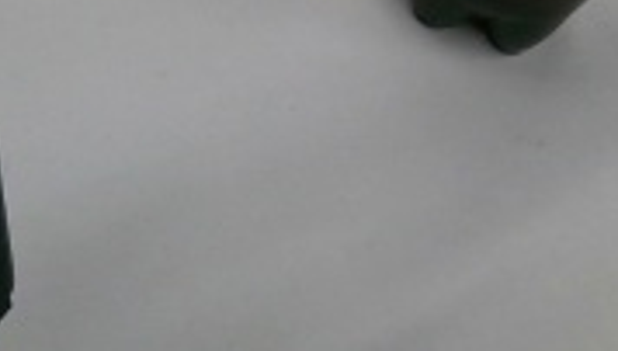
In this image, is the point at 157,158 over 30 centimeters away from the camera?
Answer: No.
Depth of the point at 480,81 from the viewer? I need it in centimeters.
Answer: 22.2
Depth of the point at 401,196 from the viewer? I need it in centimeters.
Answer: 19.6
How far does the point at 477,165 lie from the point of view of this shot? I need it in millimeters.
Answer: 206
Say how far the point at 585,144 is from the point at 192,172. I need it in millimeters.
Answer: 114
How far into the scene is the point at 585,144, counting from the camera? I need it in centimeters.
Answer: 21.8
